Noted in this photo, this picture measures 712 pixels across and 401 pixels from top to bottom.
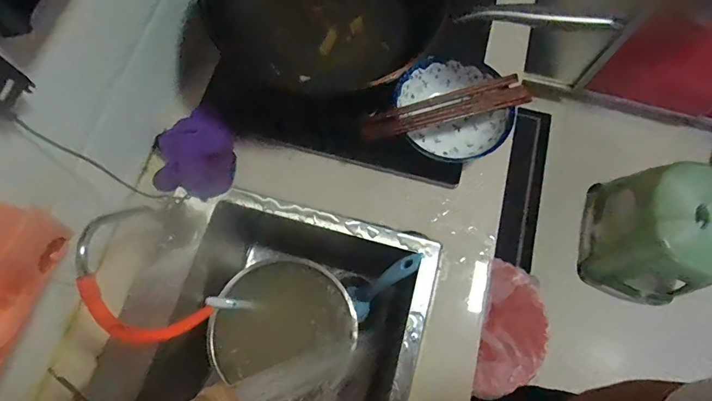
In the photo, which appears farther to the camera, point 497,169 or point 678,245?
point 678,245

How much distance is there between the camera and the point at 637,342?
1829 mm

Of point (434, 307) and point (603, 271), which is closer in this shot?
point (434, 307)

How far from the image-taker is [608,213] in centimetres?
124.2

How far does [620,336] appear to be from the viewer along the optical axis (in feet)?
6.00

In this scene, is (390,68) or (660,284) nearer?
(390,68)

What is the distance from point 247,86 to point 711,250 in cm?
120.6

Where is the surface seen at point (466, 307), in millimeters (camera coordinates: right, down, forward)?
(152, 148, 580)

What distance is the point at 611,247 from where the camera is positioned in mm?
1225

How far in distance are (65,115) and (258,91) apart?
251mm

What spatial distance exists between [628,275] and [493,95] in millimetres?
912

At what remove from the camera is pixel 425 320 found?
569 millimetres

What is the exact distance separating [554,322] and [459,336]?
1565 millimetres

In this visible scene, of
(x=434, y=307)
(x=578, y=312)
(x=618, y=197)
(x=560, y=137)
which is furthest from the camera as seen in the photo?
(x=578, y=312)

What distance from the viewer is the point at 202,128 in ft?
2.06

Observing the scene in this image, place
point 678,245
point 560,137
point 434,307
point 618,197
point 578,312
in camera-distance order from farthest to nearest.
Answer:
point 578,312 → point 560,137 → point 618,197 → point 678,245 → point 434,307

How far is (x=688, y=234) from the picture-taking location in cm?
108.9

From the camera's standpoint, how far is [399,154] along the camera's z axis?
62.6cm

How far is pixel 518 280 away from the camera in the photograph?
634mm

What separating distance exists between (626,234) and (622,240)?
0.03 meters

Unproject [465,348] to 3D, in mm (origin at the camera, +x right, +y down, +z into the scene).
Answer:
(145, 196, 556)

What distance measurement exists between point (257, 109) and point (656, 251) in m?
1.15

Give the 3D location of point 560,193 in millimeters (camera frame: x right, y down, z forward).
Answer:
(802, -29, 1642)
